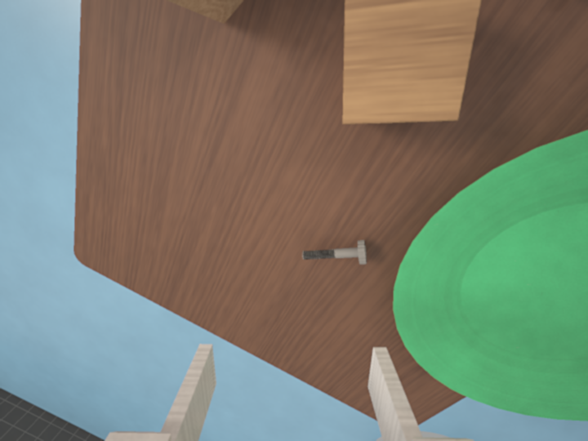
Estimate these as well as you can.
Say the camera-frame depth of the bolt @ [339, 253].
16.6 cm
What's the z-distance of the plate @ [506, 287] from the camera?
15.8 cm
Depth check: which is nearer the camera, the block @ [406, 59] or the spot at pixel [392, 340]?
The block @ [406, 59]
